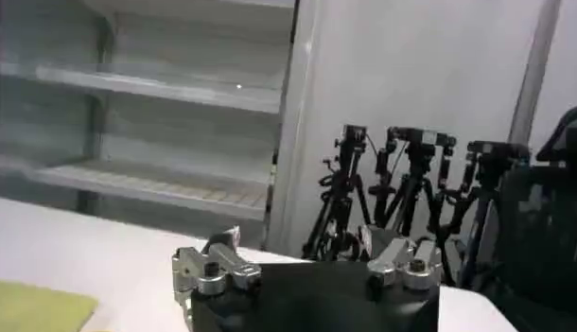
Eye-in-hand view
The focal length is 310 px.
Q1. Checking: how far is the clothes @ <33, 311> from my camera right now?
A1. 0.34 m.

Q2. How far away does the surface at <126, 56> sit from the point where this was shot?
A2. That's 1.49 m.

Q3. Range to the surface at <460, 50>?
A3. The depth is 1.48 m.

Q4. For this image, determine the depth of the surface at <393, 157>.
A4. Approximately 1.45 m.

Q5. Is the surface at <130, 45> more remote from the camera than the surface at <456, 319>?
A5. Yes

